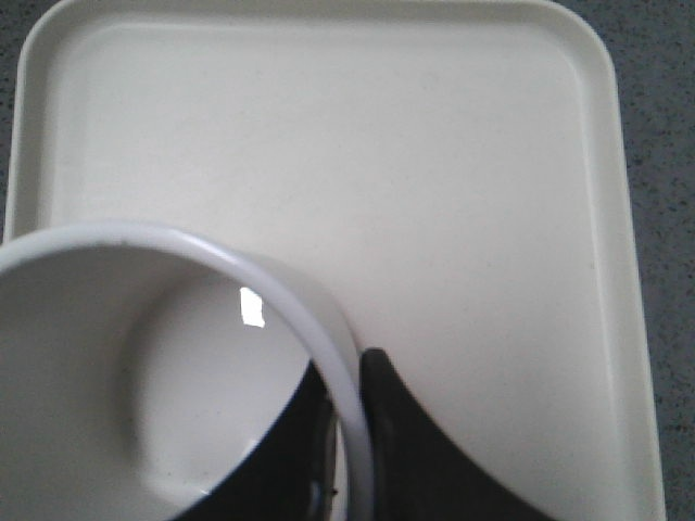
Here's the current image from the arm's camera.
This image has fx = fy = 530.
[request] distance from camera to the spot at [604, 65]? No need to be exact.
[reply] 21 cm
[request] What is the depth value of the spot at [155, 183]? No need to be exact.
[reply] 20 cm
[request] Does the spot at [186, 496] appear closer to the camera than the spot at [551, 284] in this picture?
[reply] yes
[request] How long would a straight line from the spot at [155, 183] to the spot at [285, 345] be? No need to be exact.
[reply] 8 cm
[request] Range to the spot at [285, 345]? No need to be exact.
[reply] 18 cm
